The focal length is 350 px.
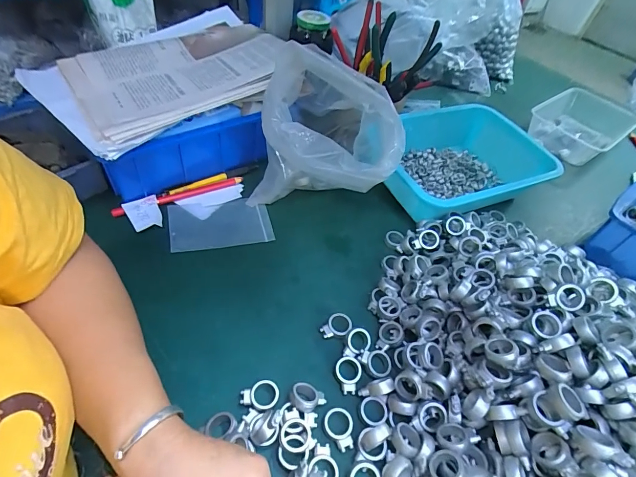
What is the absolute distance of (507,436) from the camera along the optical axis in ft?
0.936

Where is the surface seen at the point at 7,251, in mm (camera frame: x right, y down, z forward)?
(-191, 8, 217)

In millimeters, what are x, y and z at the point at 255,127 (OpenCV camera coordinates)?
(-86, -153, 486)

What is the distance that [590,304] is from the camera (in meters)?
0.345

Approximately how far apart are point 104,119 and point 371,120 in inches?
12.72

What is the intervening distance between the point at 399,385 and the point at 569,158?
0.569m

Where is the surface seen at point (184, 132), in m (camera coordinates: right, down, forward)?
(-0.171, -0.136, 0.455)

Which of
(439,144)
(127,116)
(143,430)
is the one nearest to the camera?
(143,430)

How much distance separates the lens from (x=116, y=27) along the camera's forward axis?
6.611ft

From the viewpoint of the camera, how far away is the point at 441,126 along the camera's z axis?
1.964ft

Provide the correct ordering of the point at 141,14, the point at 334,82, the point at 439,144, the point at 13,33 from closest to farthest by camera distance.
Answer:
the point at 334,82 → the point at 439,144 → the point at 13,33 → the point at 141,14

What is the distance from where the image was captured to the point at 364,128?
1.501 feet

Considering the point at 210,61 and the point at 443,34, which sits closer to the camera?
the point at 210,61

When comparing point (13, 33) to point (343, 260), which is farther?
point (13, 33)

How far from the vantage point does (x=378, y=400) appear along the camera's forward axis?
1.099 feet

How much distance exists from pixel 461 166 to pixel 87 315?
1.823ft

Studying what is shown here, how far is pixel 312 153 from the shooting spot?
0.388 meters

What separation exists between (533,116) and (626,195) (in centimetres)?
25.5

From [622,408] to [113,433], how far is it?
1.192 feet

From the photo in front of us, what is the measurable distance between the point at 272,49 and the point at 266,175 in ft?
0.663

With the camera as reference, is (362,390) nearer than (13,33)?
Yes

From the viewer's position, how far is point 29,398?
7.73 inches

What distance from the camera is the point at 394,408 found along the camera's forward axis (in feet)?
1.066
